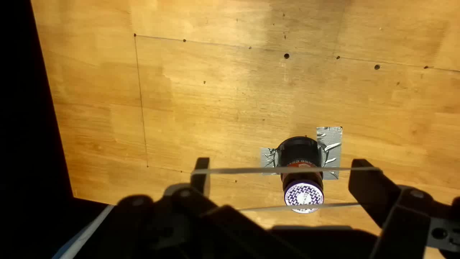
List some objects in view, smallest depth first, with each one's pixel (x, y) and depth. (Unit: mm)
1. silver duct tape: [329, 139]; 541 mm
2. silver duct tape: [269, 157]; 584 mm

